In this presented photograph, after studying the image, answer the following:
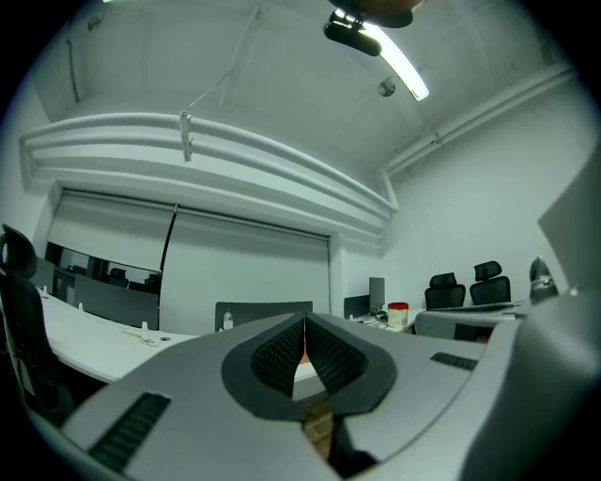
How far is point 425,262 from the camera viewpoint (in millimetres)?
1670

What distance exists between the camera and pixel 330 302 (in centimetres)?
171.3

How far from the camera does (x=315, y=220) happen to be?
1.673 m

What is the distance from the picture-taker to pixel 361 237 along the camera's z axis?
2078mm

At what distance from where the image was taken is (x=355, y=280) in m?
1.785

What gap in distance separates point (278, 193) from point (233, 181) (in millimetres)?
465

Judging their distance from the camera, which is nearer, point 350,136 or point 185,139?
point 185,139

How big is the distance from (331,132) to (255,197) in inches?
64.11

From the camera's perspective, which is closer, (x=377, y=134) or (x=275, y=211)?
(x=275, y=211)

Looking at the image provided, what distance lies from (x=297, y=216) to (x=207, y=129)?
1143mm

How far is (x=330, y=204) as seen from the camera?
1.708 meters

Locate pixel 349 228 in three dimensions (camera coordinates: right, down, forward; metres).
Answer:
(0.668, -0.192, 1.954)

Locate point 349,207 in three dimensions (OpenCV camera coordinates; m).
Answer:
(0.659, -0.492, 1.902)

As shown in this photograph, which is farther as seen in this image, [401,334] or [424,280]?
[424,280]

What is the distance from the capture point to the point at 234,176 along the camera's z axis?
1.189m

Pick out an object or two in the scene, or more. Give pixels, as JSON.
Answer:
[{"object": "strip light", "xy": [403, 70]}]

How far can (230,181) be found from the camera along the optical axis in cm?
121.9

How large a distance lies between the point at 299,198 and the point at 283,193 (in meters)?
0.184
